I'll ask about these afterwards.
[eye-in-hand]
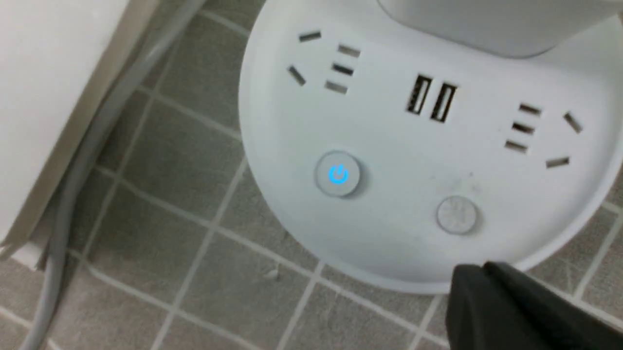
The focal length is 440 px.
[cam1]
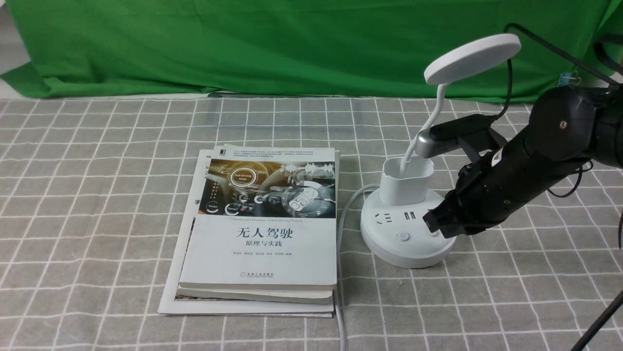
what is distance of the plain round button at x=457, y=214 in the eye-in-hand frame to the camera approx. 148 mm
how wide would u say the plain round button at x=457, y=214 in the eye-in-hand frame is approx. 15 mm
